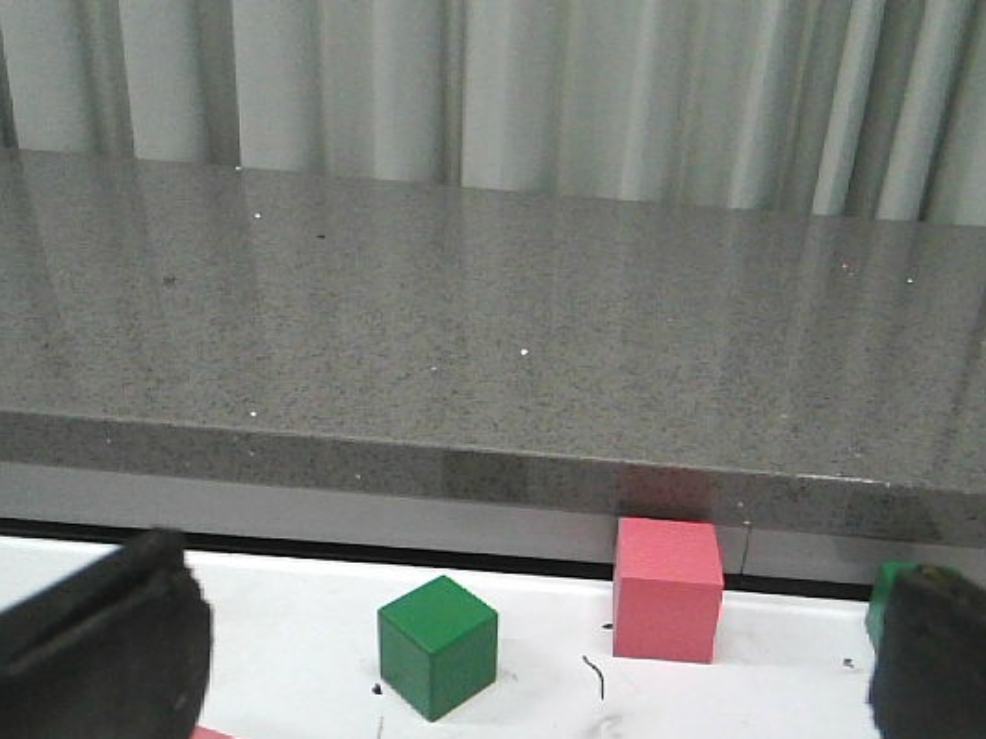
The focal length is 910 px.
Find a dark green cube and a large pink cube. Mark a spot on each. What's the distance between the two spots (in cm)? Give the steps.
Dark green cube: at (437, 632), depth ≈ 48.0 cm
Large pink cube: at (667, 583), depth ≈ 51.4 cm
Difference in the image plane ≈ 12.7 cm
Depth difference = 51.4 − 48.0 = 3.4 cm
Total distance = √(difference in the image plane² + depth difference²) = √(12.7² + 3.4²) = 13.1 cm
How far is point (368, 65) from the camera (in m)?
1.06
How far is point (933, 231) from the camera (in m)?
1.08
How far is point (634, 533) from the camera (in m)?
0.55
